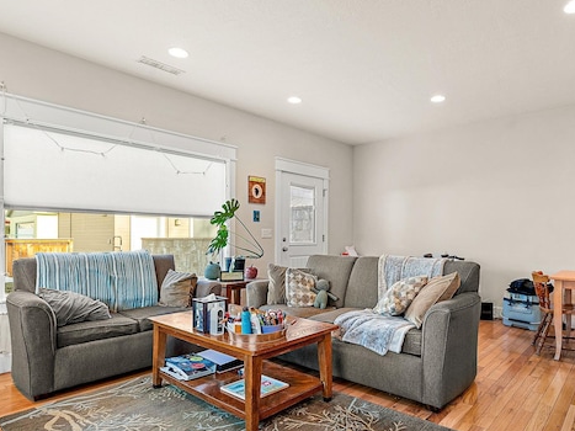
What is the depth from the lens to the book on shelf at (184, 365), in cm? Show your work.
Edge pixels: (163, 372), (212, 362)
Real size across the view ≈ 34.5 cm
Size in pixels = √((212 − 163)² + (372 − 362)²) = 50 px
Focal length ≈ 370 px
Distance from the camera = focal length × real size / size in pixels = 370 × 34.5 / 50 = 255.3 cm
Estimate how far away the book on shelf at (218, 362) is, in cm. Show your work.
Edge pixels: (197, 353), (239, 368)
Real size across the view ≈ 32.4 cm
Size in pixels = √((239 − 197)² + (368 − 353)²) = 45 px
Distance from the camera = focal length × real size / size in pixels = 370 × 32.4 / 45 = 266.4 cm
